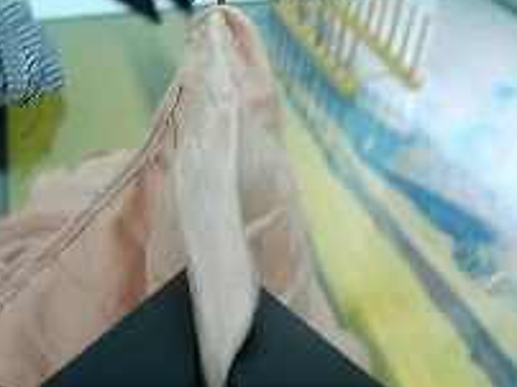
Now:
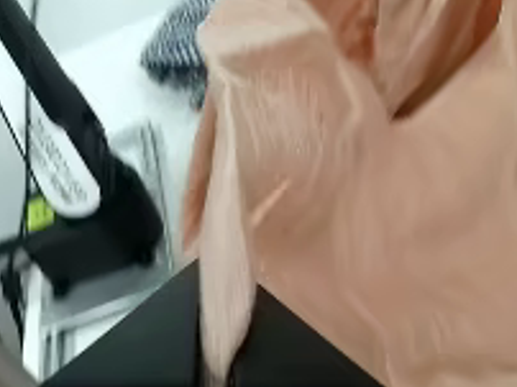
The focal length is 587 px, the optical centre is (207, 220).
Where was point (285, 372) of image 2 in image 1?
on the gripper
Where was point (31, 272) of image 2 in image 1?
out of view
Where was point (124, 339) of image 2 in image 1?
on the gripper
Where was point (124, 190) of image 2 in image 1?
out of view
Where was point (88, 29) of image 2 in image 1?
out of view
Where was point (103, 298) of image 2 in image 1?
out of view
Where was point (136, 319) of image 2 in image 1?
on the gripper
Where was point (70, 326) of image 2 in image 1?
out of view
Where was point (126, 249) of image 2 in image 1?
out of view
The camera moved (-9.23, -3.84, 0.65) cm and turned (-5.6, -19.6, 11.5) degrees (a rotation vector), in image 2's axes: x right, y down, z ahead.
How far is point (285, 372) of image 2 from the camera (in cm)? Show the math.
Same point in image 1: it moves with the camera, so can't triangulate
Depth ≈ 10.4 cm
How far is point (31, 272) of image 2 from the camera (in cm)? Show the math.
Same point in image 1: out of view, so can't triangulate
Depth ≈ 72.1 cm
